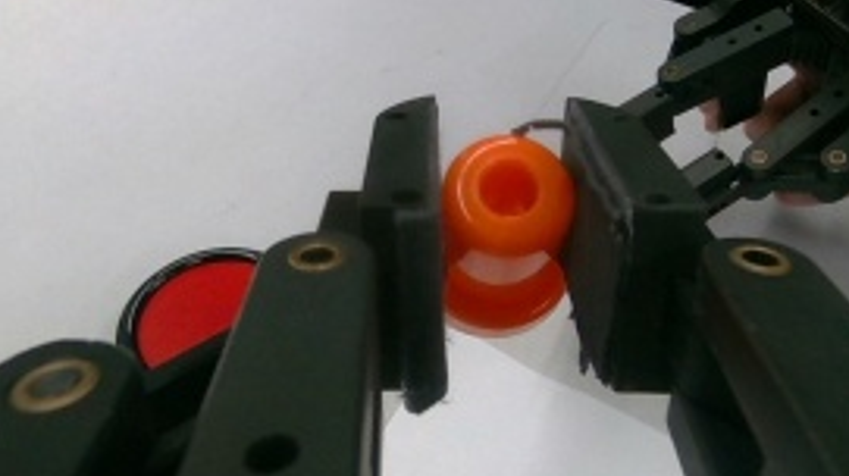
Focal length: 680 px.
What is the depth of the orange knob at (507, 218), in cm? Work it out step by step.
Actual size ~ 3.0 cm
Edge pixels: (507, 136), (507, 333)
Size in the image = 333 - 136 = 197 px
Depth = focal length * actual size / size in the image = 680 * 3.0 / 197 = 10.4 cm
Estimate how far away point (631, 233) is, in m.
0.079
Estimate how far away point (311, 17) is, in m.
0.402
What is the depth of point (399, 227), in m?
0.078
